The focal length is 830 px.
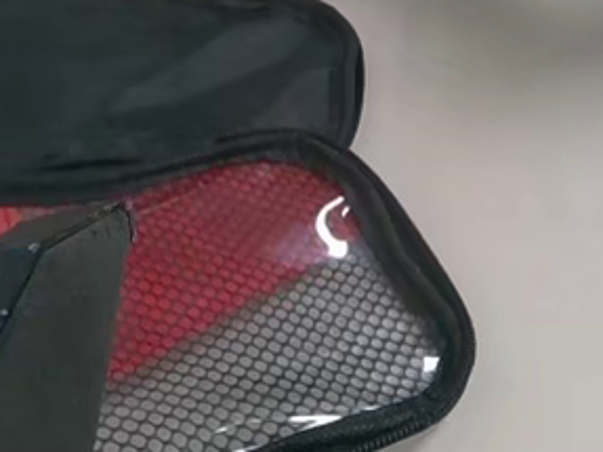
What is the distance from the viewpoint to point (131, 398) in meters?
0.227

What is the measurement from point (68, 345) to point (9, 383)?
14 mm

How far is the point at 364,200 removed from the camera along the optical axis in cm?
27.0

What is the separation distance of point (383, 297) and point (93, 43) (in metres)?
0.176

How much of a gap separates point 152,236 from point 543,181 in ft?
0.436

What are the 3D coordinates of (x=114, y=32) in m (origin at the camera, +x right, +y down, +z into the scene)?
(-0.079, -0.082, 0.351)

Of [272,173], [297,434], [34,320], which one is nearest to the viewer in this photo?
[34,320]

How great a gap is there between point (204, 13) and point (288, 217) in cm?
12.9

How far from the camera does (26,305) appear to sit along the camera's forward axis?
73 millimetres

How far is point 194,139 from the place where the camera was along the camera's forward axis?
29.7 cm

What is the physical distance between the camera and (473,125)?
1.007ft

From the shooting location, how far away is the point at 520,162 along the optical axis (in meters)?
0.291

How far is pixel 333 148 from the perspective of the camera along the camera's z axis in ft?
0.941

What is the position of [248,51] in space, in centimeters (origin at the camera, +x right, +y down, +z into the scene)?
(-2.1, -7.0, 33.3)

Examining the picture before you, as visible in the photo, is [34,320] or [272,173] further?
[272,173]

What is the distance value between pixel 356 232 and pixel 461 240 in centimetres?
3.4

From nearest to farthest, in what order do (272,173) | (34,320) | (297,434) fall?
(34,320), (297,434), (272,173)

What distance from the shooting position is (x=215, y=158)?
289 millimetres

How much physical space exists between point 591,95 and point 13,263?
11.12 inches

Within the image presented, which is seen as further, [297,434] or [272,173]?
[272,173]

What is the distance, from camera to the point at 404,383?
9.06 inches

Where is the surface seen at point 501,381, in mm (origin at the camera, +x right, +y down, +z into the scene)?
(55, 43, 232)

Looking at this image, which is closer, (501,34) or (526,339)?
(526,339)
